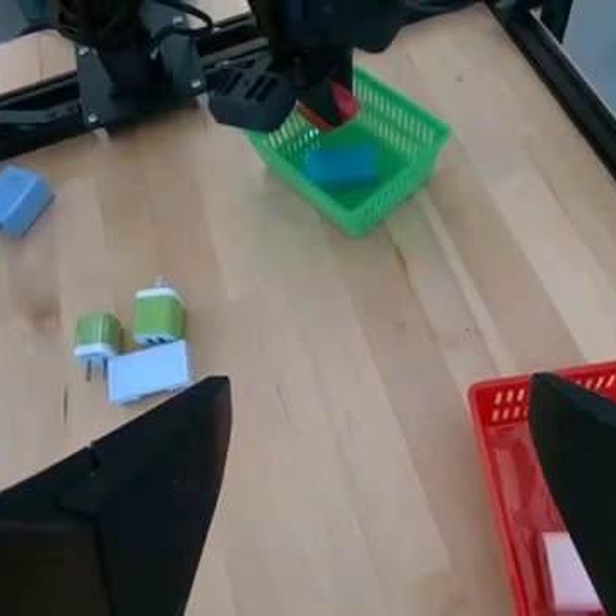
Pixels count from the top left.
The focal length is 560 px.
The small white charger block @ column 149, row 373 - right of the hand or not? No.
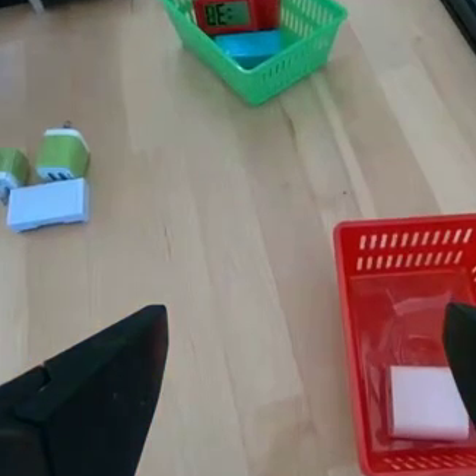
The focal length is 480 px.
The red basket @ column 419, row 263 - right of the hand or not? Yes.
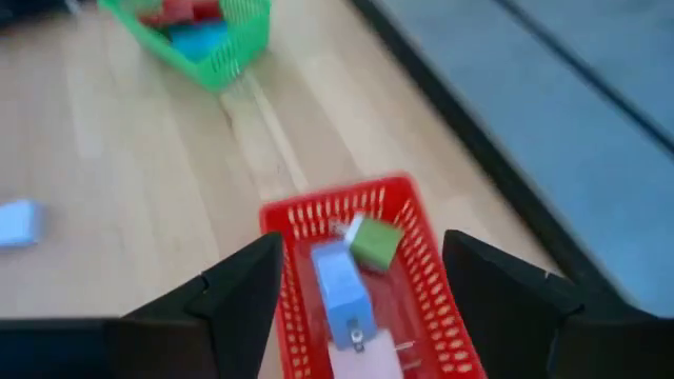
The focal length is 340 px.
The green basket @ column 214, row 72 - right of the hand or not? No.
